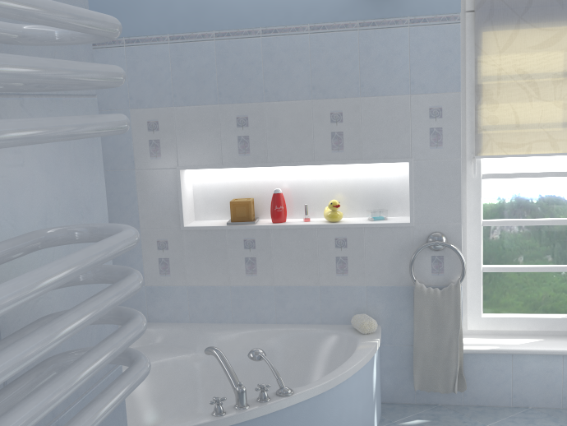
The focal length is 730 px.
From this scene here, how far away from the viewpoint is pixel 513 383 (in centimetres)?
385

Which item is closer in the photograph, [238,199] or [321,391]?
[321,391]

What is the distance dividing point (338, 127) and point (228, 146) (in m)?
0.61

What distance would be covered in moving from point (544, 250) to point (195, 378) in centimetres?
199

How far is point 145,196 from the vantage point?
4.09 m

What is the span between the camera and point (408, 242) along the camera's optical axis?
3839 mm

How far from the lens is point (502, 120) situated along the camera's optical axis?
3.82 meters

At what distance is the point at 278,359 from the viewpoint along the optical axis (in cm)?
393

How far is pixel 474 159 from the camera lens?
386 centimetres

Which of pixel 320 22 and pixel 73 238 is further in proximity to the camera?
pixel 320 22

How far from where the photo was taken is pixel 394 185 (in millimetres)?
3998

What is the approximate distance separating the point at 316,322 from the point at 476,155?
49.0 inches

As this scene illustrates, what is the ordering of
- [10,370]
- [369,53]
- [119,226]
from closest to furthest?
[10,370] < [119,226] < [369,53]

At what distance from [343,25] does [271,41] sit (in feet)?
1.25

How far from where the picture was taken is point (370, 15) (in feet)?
12.2

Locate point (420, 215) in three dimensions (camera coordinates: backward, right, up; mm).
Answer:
(-3807, 714, -16)

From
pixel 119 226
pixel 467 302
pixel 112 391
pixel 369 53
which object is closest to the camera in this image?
pixel 112 391

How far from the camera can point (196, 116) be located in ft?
13.0

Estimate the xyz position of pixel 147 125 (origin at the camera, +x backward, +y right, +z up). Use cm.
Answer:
(-402, -75, 48)

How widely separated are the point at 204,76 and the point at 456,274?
1699 millimetres

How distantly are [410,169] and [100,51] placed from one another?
1795 millimetres

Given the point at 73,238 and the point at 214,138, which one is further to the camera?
the point at 214,138

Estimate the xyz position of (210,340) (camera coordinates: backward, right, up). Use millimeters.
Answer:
(-3932, -394, -693)
